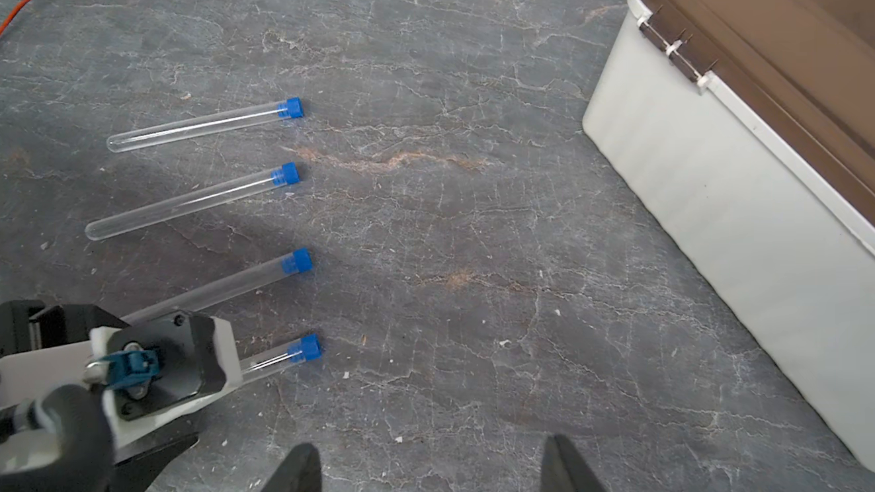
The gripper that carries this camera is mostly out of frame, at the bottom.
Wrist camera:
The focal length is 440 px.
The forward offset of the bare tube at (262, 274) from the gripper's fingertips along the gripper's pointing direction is 8.6 in.
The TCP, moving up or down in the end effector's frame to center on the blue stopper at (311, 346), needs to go 4.8 in down.
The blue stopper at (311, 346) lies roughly 9.2 in from the fingertips.
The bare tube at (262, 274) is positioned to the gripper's left.
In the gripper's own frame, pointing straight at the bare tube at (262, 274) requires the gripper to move down.
